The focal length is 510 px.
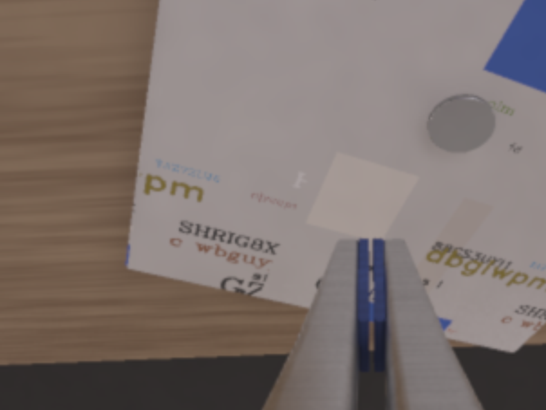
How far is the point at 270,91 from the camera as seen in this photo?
142 mm

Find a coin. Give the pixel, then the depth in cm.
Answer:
(461,123), 13.7 cm

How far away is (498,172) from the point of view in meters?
0.149

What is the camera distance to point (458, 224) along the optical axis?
167 millimetres

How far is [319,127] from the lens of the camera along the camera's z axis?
0.148 metres

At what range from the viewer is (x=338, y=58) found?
0.432ft
